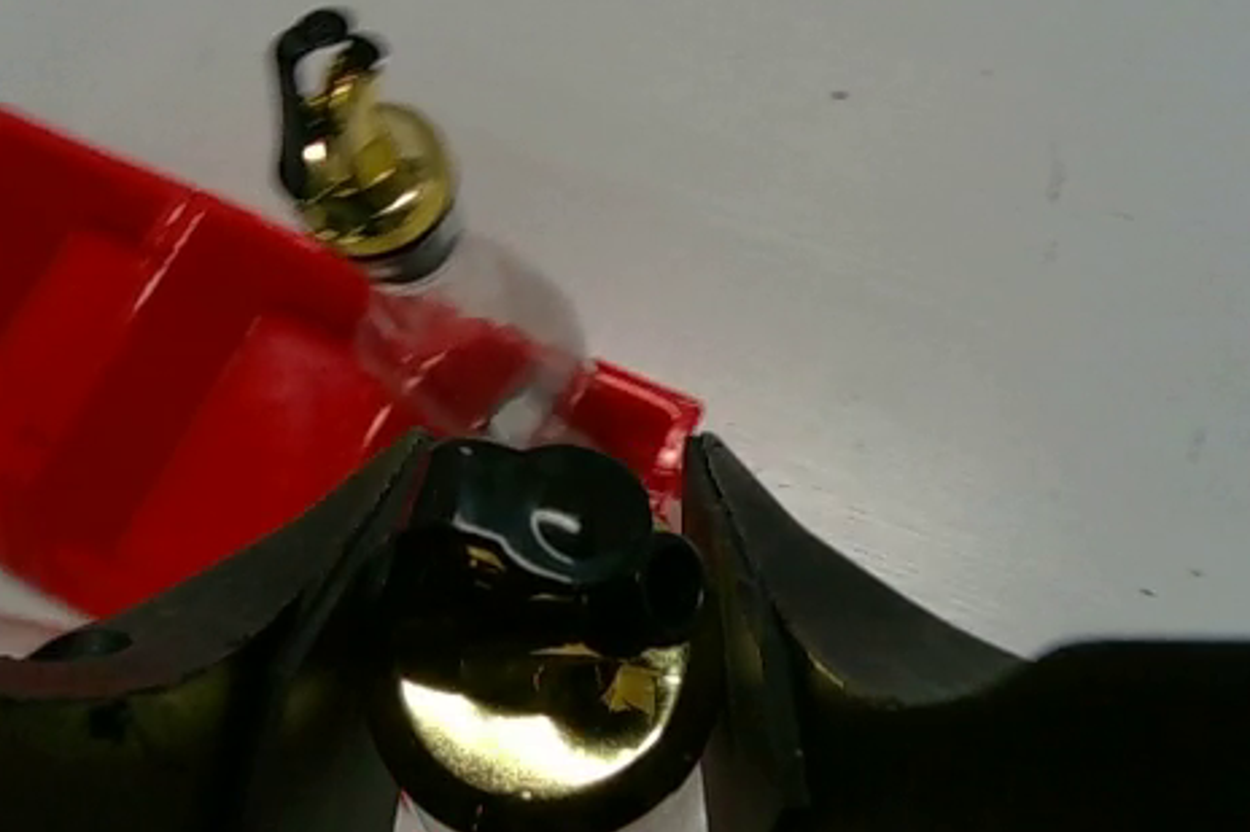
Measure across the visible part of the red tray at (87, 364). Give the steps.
Actual size ≈ 18.5 cm
Opposite edges: (4, 563), (221, 204)
Size in the image = √((221 - 4)² + (563 - 204)²) = 419 px
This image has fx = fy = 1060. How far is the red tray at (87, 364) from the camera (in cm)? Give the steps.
Distance from the camera = focal length × actual size / size in the image = 1060 × 18.5 / 419 = 46.8 cm
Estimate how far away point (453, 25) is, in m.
0.572
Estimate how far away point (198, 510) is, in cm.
48.1
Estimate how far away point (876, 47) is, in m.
0.537
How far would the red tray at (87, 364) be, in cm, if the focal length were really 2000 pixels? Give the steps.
Distance from the camera = focal length × actual size / size in the image = 2000 × 18.5 / 419 = 88.3 cm
